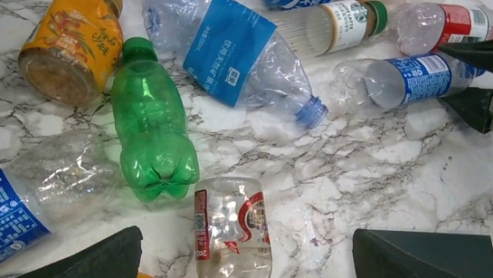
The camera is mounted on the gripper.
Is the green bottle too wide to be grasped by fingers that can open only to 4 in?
no
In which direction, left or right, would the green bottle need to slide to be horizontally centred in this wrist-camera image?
right
